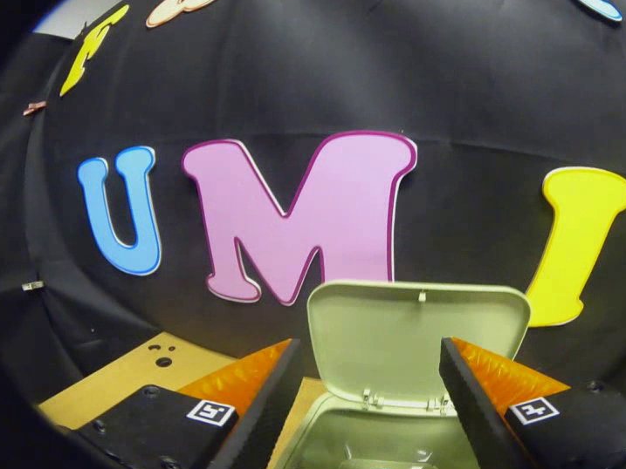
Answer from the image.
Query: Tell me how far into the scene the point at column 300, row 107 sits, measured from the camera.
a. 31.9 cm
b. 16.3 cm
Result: a.
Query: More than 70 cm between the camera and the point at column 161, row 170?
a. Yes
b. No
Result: b.
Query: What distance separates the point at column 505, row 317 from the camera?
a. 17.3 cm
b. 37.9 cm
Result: a.
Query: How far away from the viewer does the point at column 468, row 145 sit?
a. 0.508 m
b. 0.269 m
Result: b.
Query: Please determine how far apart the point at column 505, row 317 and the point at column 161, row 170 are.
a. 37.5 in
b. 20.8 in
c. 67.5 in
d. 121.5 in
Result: b.
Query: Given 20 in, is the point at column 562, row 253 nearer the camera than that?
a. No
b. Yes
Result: b.
